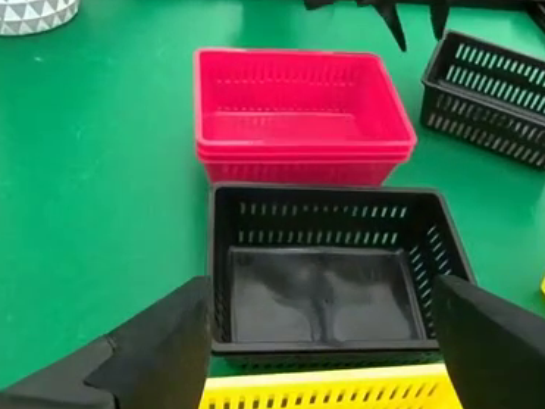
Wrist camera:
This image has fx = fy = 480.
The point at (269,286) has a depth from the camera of 31.4 cm.
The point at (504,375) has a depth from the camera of 7.7 cm.
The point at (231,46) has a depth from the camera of 51.0 cm.
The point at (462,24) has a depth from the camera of 59.5 cm.
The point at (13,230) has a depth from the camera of 32.8 cm.
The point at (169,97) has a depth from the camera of 44.1 cm.
